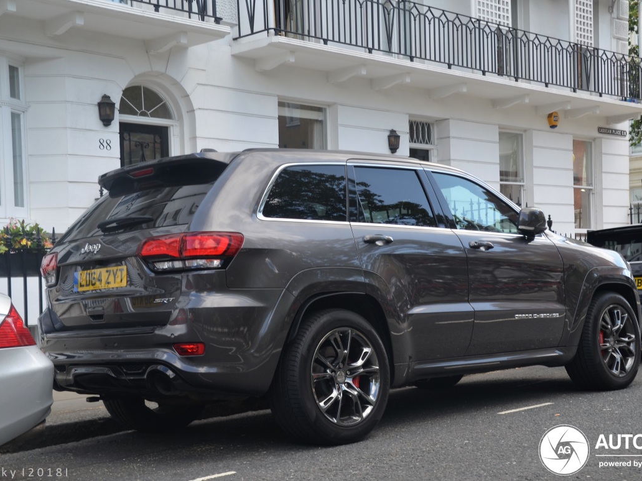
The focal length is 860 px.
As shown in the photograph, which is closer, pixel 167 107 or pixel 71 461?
pixel 71 461

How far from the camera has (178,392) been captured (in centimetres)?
471

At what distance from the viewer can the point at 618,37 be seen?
20856 mm

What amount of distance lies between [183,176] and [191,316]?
40.2 inches

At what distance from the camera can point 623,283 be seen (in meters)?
7.42

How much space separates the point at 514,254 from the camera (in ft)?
21.2

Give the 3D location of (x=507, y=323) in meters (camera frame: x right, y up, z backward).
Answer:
(1.37, -0.61, -6.30)

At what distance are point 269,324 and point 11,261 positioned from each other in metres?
6.02

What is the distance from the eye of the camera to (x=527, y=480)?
4.40 m

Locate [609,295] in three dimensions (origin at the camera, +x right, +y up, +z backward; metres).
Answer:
(2.45, -0.47, -7.27)

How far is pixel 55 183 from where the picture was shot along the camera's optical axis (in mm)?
11715

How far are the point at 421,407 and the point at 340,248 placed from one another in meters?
2.08

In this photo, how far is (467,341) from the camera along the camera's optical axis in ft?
19.7

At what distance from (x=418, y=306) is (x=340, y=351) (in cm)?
74

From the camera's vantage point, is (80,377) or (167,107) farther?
(167,107)

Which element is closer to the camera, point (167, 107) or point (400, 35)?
point (167, 107)

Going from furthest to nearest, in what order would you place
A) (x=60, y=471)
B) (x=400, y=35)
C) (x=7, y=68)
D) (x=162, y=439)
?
(x=400, y=35), (x=7, y=68), (x=162, y=439), (x=60, y=471)

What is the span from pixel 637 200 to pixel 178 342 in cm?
3889

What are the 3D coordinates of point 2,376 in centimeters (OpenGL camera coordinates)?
(-146, -63, -397)

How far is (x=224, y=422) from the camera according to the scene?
6555 mm

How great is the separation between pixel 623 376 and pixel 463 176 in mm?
2320

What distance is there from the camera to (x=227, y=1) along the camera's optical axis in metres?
13.5

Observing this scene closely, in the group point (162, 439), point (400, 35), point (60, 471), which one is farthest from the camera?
point (400, 35)
